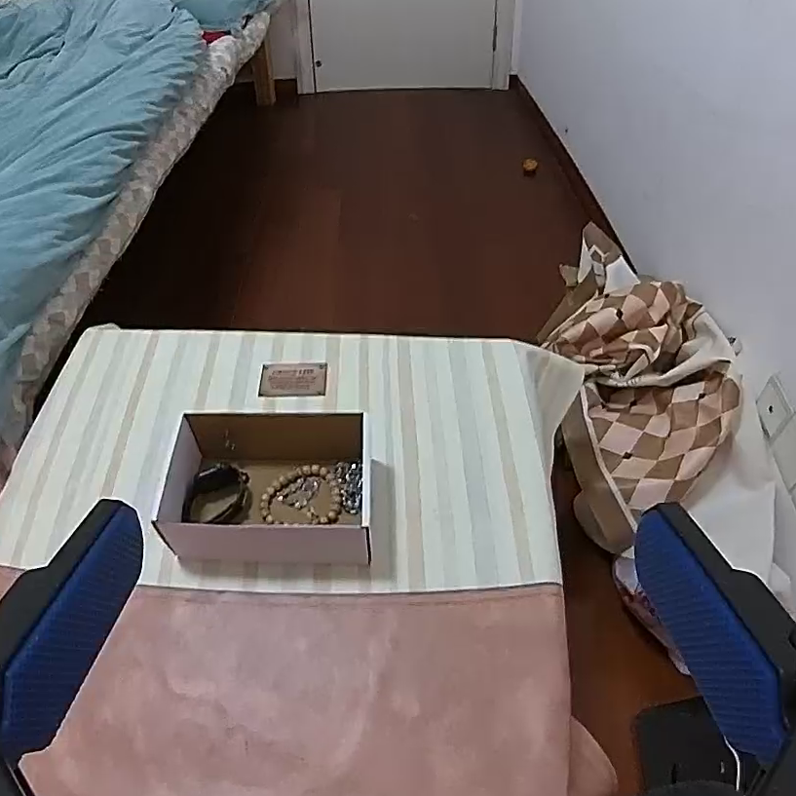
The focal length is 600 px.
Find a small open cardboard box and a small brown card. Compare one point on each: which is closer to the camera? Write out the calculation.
Small open cardboard box: pixel (259, 541), depth ≈ 47.2 cm
Small brown card: pixel (293, 380), depth ≈ 66.6 cm
Depths: 47.2 < 66.6
Closer to the camera: small open cardboard box
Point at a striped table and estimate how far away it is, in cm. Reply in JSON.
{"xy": [450, 453], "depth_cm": 59.1}
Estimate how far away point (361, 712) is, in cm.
40.3
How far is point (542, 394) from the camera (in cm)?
72.5
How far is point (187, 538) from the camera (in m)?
0.470
